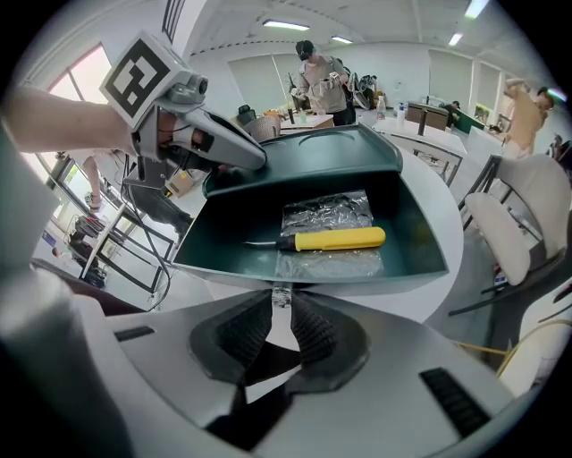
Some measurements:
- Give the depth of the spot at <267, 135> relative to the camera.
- approx. 42.7 inches
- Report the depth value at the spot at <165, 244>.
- approx. 54.3 inches
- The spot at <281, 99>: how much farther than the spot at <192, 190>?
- approx. 56.5 inches
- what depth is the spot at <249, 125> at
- approx. 43.0 inches
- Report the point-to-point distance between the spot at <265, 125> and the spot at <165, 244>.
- approx. 69.8 inches
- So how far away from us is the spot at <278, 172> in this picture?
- approx. 6.0 inches
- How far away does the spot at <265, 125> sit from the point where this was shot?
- approx. 40.6 inches
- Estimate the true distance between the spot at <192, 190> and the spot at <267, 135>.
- approx. 83.1 inches
